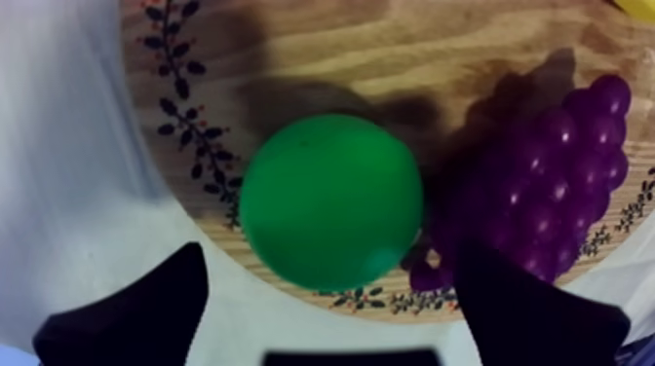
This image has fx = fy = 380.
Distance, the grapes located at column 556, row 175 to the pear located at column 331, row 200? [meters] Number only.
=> 0.088
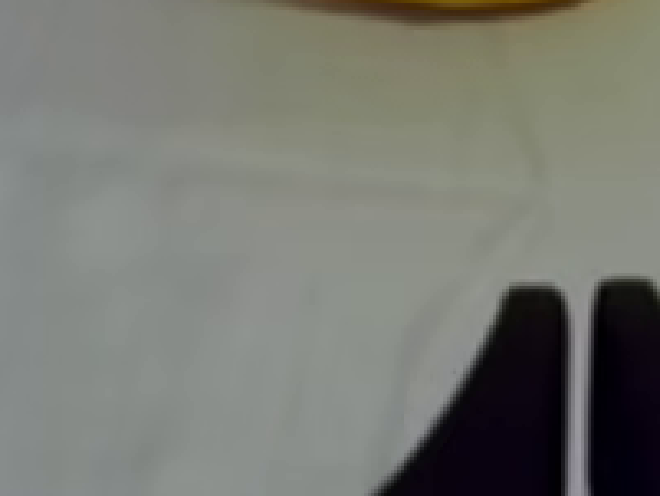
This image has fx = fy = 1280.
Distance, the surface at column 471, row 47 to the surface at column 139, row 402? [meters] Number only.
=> 0.155
